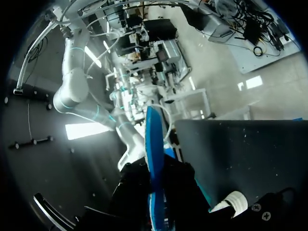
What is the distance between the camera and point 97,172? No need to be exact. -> 2.7 meters
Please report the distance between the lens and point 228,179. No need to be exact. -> 0.2 meters
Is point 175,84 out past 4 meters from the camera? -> no
